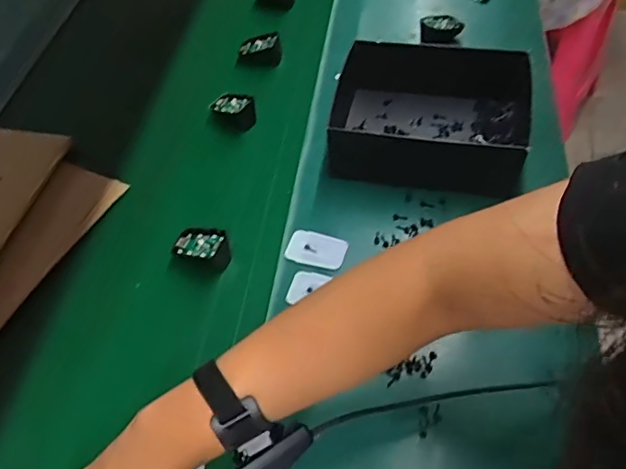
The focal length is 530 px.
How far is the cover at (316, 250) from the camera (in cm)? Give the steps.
Edges: (288, 242), (344, 258)
Physical size ≈ 6.9 cm
Size in pixels = √((344 − 288)² + (258 − 242)²) = 58 px
Depth = focal length × physical size ÷ size in pixels = 530 × 6.9 ÷ 58 = 63.1 cm
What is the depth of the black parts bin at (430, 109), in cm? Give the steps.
Edges: (329, 118), (530, 118)
Physical size ≈ 26.2 cm
Size in pixels = 530 − 329 = 201 px
Depth = focal length × physical size ÷ size in pixels = 530 × 26.2 ÷ 201 = 69.1 cm
